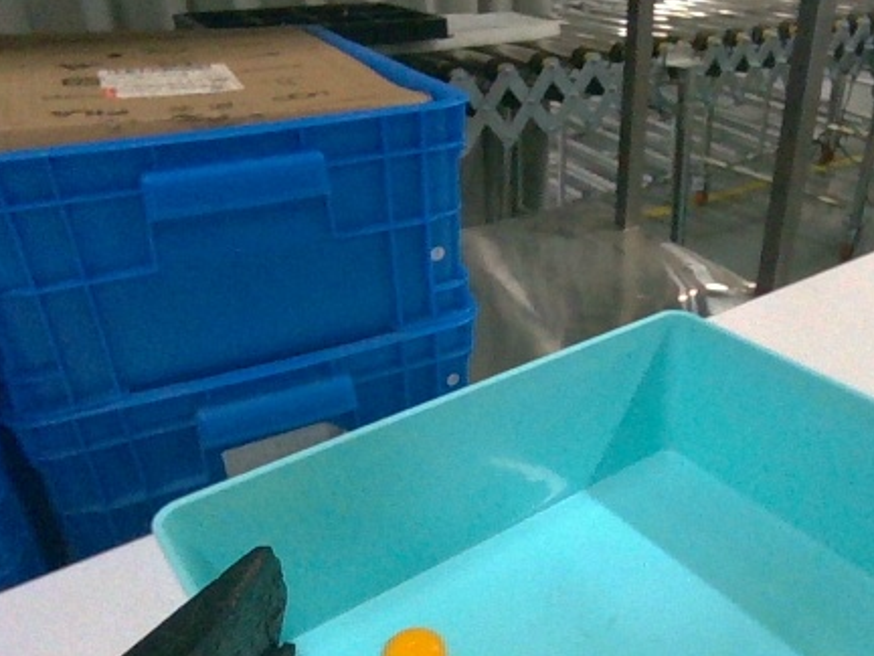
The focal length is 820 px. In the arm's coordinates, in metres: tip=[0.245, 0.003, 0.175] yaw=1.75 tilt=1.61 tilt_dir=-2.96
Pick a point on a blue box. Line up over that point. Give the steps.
Blue box: at (798, 454)
Spot straight below the gripper: below the picture
Gap right in the picture ≈ 0.128 m
Gap up in the picture ≈ 0.302 m
Picture right, in the arm's axes = (cos(yaw), sin(yaw)) = (cos(1.75), sin(1.75)) = (-0.178, 0.984)
Picture up, in the arm's axes = (-sin(yaw), cos(yaw)) = (-0.984, -0.178)
Move = gap right * picture right + gap up * picture up = 0.128 * (-0.178, 0.984) + 0.302 * (-0.984, -0.178) = (-0.320, 0.072) m
Target = tip + move = (0.245, 0.003) + (-0.320, 0.072) = (-0.075, 0.075) m
Distance to move = sqrt((-0.320)^2 + 0.072^2) = 0.328 m
Lined up to begin with (within 0.02 m)? 0.328 >= 0.02, so no
